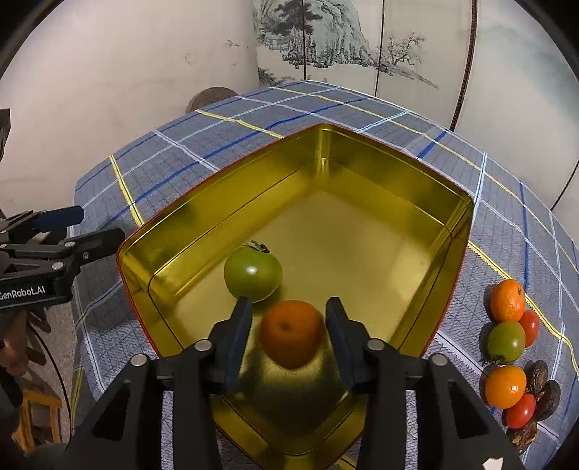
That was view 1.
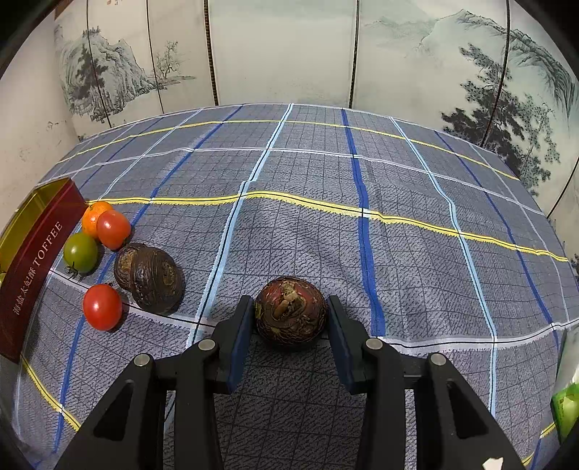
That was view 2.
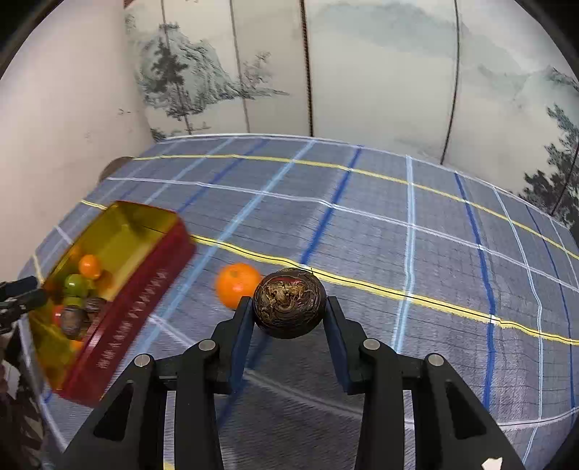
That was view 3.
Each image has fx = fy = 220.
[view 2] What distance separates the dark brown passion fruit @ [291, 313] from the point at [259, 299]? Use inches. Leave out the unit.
0.8
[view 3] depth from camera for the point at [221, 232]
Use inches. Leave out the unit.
10.3
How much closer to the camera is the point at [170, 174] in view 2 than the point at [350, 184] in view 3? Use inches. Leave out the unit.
3.4
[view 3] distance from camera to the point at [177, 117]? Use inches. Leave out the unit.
47.4
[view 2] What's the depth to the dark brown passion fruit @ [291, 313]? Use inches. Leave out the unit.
4.0
